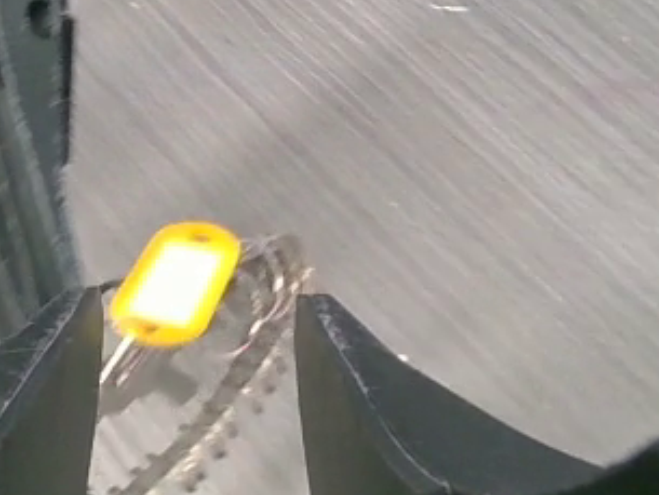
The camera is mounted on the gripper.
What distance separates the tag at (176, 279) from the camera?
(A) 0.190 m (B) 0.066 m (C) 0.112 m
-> A
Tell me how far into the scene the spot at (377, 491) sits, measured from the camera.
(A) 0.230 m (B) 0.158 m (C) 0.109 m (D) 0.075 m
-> D
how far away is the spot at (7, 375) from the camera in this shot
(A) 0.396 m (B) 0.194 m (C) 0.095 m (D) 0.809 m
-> C
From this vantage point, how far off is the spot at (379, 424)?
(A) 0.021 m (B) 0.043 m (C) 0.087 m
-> C
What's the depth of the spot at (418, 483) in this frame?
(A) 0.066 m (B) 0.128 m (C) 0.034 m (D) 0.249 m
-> A
